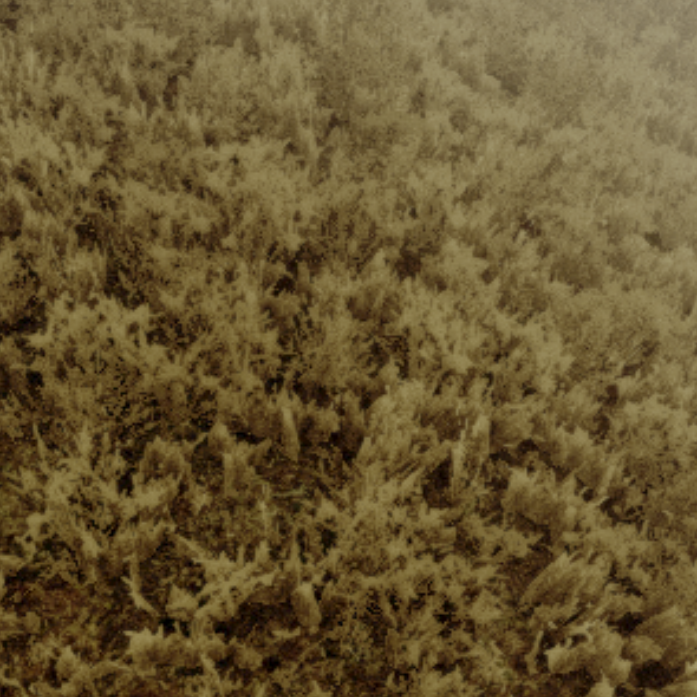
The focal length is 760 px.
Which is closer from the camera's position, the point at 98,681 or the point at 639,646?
the point at 98,681

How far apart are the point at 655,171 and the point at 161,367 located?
455cm

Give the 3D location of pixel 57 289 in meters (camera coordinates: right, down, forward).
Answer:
(-1.41, -0.25, 4.10)

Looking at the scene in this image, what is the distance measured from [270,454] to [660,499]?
2072 mm

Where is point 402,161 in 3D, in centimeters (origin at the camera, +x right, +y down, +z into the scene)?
(39, -117, 520)

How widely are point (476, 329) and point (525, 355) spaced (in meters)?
0.33

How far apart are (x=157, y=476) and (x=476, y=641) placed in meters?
1.68

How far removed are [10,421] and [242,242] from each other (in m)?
1.65

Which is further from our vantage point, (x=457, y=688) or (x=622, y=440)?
(x=622, y=440)

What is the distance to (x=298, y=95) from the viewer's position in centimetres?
564

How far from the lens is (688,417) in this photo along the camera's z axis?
3.99 meters

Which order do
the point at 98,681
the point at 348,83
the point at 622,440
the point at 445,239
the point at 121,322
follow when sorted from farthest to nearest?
the point at 348,83 > the point at 445,239 > the point at 622,440 > the point at 121,322 > the point at 98,681

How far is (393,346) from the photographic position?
15.2 ft

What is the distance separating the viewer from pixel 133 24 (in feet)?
17.8

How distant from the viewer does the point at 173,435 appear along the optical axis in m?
3.89

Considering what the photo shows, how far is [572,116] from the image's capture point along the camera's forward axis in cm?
639

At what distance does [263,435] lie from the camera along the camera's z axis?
397 cm

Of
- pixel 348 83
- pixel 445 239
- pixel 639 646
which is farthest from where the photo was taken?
pixel 348 83

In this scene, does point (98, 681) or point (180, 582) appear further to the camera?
point (180, 582)

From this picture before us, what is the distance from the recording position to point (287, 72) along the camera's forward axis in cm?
578

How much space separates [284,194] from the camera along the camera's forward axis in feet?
14.5

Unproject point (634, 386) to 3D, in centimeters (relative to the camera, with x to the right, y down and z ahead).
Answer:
(176, 24, 447)

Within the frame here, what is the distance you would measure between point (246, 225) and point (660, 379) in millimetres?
2602
